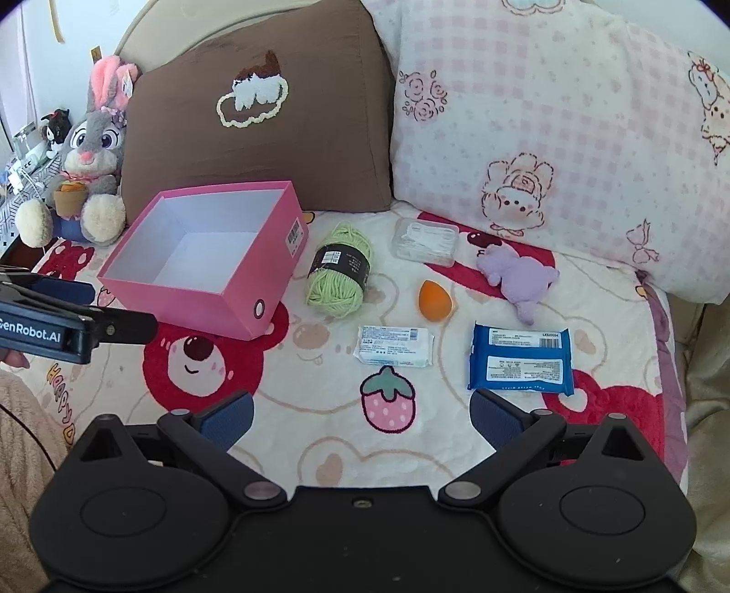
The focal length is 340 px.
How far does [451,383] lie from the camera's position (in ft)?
1.22

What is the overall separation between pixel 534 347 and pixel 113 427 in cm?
39.3

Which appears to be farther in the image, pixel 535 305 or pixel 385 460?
pixel 535 305

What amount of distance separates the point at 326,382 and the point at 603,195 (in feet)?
1.47

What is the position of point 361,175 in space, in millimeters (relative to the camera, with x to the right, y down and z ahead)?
(0, -218, 496)

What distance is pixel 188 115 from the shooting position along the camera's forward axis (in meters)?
0.49

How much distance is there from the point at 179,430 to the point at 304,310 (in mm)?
388

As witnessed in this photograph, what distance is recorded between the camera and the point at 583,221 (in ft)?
1.31

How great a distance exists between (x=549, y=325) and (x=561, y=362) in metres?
0.07

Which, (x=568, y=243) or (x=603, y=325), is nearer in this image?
(x=603, y=325)

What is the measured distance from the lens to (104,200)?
0.58m

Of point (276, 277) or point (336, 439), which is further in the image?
point (276, 277)

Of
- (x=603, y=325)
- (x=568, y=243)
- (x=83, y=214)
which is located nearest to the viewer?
(x=603, y=325)

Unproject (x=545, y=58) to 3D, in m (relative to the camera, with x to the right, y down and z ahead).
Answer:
(0.221, -0.309, 0.273)

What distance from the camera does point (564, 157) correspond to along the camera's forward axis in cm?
35.7

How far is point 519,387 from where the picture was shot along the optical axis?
1.137 ft

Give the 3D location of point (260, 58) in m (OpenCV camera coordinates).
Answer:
(-0.157, -0.403, 0.401)

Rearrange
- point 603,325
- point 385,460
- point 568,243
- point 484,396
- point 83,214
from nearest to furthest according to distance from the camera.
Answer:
point 484,396 < point 385,460 < point 603,325 < point 568,243 < point 83,214

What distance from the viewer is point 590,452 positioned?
62 millimetres

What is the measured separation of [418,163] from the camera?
0.46m

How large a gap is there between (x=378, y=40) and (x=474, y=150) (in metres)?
0.22

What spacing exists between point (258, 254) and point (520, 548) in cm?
40.6

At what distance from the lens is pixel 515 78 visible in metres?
0.31
